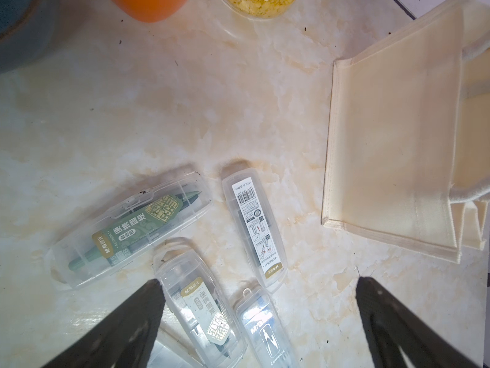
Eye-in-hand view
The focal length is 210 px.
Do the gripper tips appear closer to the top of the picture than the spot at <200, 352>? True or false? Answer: True.
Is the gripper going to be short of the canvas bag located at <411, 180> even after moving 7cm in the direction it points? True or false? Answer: true
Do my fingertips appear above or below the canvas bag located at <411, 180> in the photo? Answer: In the photo, the fingertips are below the canvas bag located at <411, 180>.
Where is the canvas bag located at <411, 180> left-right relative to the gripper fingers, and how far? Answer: Estimate: 0.164m right.
